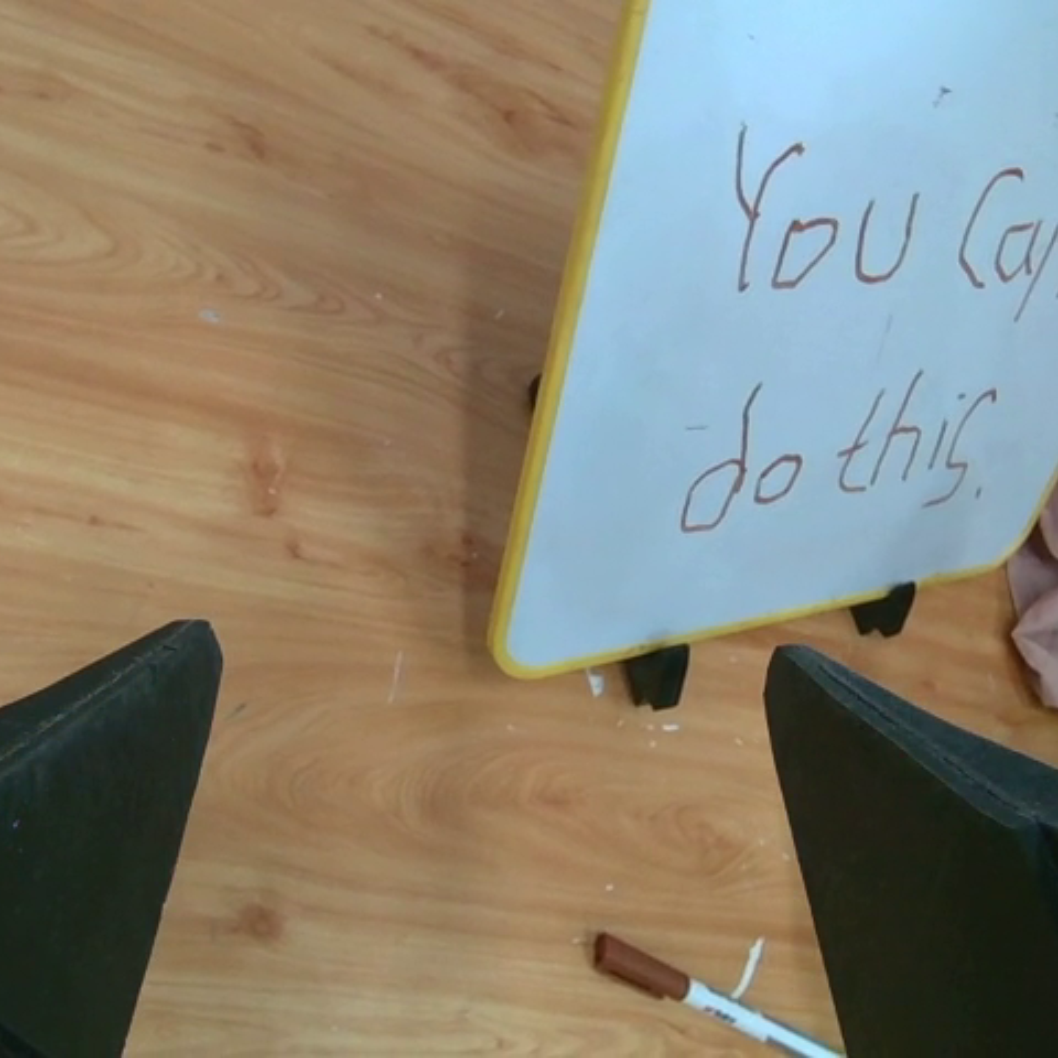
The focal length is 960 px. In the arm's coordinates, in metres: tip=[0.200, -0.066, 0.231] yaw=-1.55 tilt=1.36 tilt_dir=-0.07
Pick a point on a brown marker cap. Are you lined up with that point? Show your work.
Brown marker cap: at (622, 959)
Where the gripper would land if it went straight down: (224, 850)
Gap right in the image ~ 0.156 m
Gap up in the image ~ -0.029 m
Image right, in the arm's axes = (cos(yaw), sin(yaw)) = (cos(-1.55), sin(-1.55)) = (0.021, -1.000)
Image up, in the arm's axes = (-sin(yaw), cos(yaw)) = (1.000, 0.021)
Move = gap right * image right + gap up * image up = 0.156 * (0.021, -1.000) + (-0.029) * (1.000, 0.021) = (-0.026, -0.157) m
Goal = tip + move = (0.200, -0.066) + (-0.026, -0.157) = (0.174, -0.223) m
Distance to move = sqrt((-0.026)**2 + (-0.157)**2) = 0.159 m
Lined up (within 0.02 m)? 0.159 >= 0.02, so no
